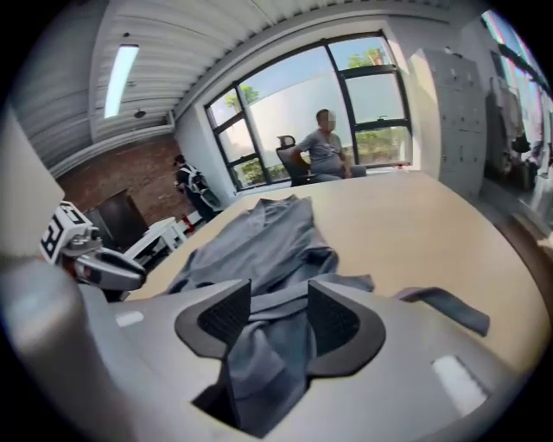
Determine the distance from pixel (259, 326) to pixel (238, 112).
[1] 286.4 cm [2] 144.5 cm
1
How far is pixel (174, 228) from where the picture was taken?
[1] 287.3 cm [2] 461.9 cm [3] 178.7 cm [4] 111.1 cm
4
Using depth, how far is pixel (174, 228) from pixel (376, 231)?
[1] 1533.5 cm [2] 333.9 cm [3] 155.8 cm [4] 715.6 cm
3
